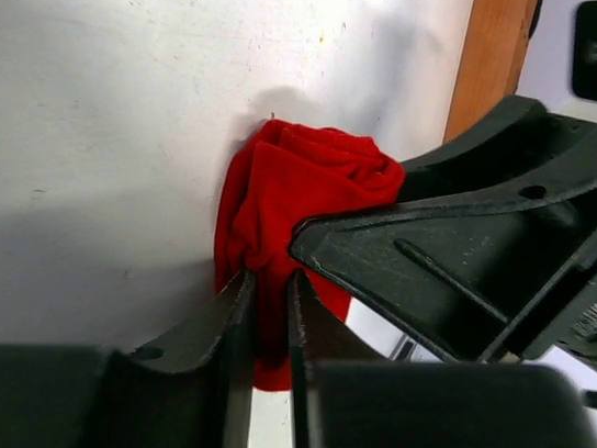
Operator: I need to know if the spot at pixel (42, 241) is closer than 200 mm to the camera.
Robot: Yes.
Operator: How far is the spot at pixel (96, 160) from where the picture was taken? Use mm. Roughly is fine.
Robot: 93
Operator: Give me the direct distance from the spot at pixel (446, 121) to the spot at pixel (96, 160). Use mm. Roughly is fine.
Robot: 423
Operator: please estimate depth for the spot at pixel (486, 292)
Use mm. Roughly is fine.
Robot: 150
Operator: If I drew a straight line from the spot at pixel (42, 241) to the spot at pixel (166, 241), how long would it be? Use mm. Roughly is fine.
Robot: 37
